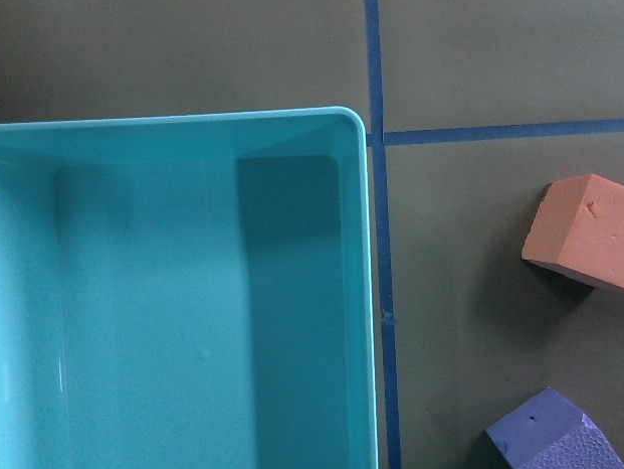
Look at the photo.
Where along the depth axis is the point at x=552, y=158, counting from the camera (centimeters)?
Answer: It's roughly 35.4 centimeters from the lens.
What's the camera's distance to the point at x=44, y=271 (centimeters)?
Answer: About 35.3 centimeters.
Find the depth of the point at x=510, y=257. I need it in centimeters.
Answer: About 35.7 centimeters.
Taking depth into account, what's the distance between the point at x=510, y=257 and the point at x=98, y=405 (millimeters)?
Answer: About 341 millimeters.
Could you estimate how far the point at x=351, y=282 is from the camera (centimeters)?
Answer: I'd estimate 33.4 centimeters.
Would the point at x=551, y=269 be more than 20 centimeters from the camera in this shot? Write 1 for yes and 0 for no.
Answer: 1
